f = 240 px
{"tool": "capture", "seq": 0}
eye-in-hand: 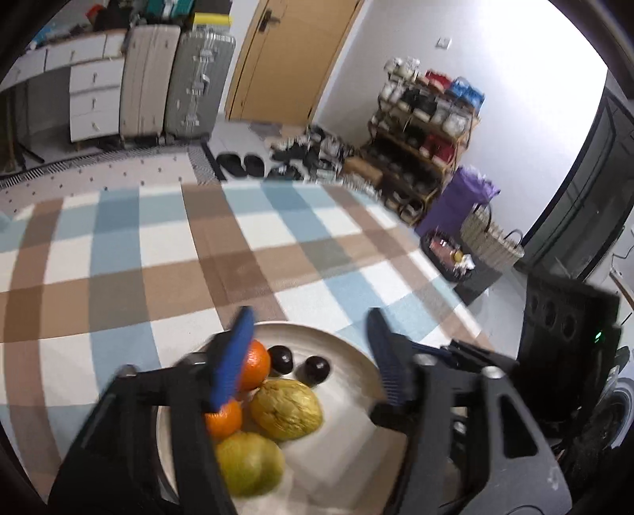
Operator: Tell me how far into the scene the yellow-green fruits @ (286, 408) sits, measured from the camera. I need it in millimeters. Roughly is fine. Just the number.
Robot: 128
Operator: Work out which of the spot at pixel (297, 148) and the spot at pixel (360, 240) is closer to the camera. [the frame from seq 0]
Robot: spot at pixel (360, 240)
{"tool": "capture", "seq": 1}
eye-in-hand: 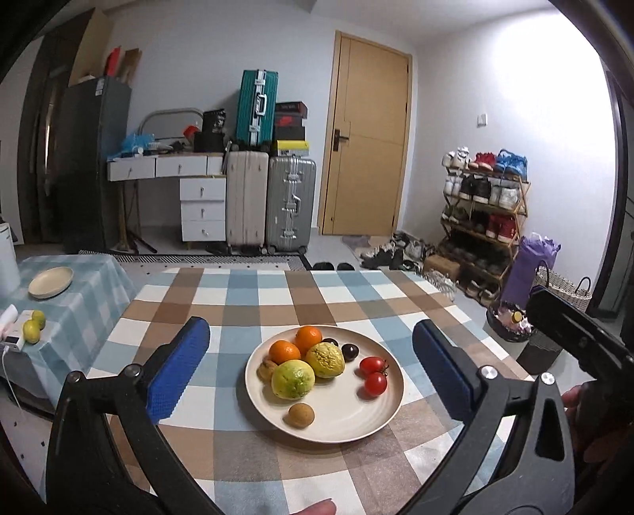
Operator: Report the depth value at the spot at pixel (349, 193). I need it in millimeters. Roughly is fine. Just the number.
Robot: 2461
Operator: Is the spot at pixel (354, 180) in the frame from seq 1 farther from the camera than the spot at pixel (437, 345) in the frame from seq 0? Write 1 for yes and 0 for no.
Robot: 1
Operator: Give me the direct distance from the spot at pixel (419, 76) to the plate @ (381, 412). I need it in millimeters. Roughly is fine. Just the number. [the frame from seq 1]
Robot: 3125
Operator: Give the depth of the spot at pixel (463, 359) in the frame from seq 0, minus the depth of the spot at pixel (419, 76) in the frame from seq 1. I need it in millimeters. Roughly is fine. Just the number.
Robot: -1951
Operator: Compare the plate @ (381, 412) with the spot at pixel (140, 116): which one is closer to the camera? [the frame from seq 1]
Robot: plate @ (381, 412)
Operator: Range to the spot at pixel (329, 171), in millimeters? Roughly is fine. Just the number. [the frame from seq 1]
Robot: 2315
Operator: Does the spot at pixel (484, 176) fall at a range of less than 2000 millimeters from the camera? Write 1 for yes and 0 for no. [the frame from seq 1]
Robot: 1
